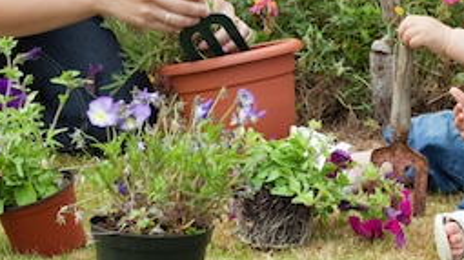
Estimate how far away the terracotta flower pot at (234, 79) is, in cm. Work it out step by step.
Edge pixels: (159, 75), (301, 44)
Real span ≈ 29.4 cm
Span in the image = √((301 − 159)² + (75 − 44)²) = 145 px
Focal length ≈ 1750 px
Distance from the camera = focal length × real span / span in the image = 1750 × 29.4 / 145 = 354.8 cm
